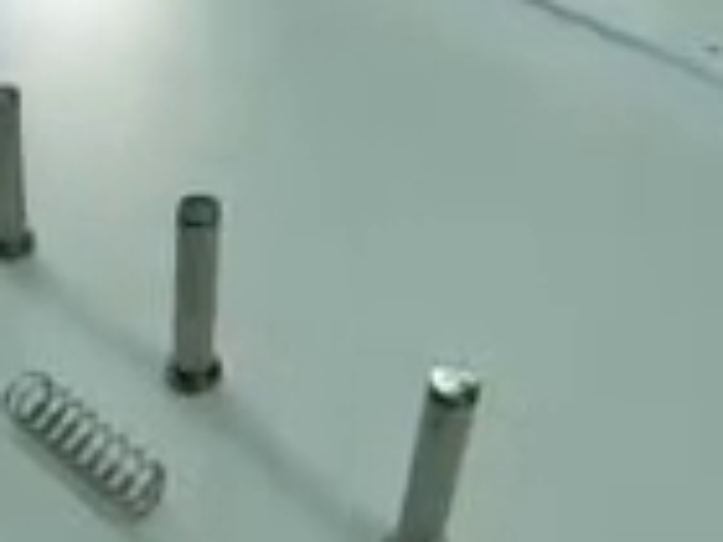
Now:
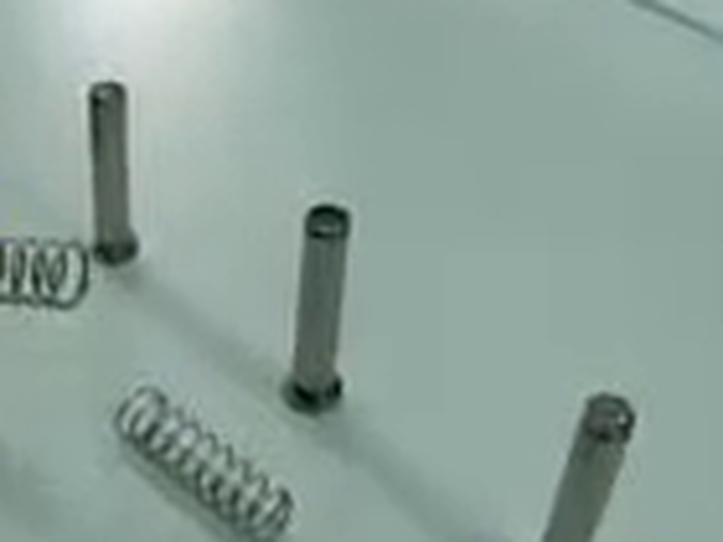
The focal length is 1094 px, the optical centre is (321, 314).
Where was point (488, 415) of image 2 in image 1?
[365, 396]
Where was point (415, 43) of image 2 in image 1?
[318, 47]
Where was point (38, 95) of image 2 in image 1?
out of view
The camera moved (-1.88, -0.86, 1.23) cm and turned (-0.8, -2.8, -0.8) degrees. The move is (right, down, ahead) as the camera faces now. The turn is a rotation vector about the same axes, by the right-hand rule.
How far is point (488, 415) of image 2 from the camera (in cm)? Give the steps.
Same point in image 1: (365, 396)
Lens distortion: small
Corrected for the turn = (365, 396) rotated by (0.8, 2.8, 0.8) degrees = (418, 382)
Parallax in x = 418 - 488 = -70 px
Pixels from centre = 418 - 321 = 97 px
Depth = (focal length × move right - pixels from centre × move ahead) / parallax = (1094 × (-1.88) - 97 × 1.23) / (-70) = (-2056.72 - 119.31) / (-70) = -2176.03 / (-70) = 31.1 cm
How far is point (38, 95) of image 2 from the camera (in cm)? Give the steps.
Same point in image 1: out of view, so can't triangulate
Depth ≈ 43.4 cm
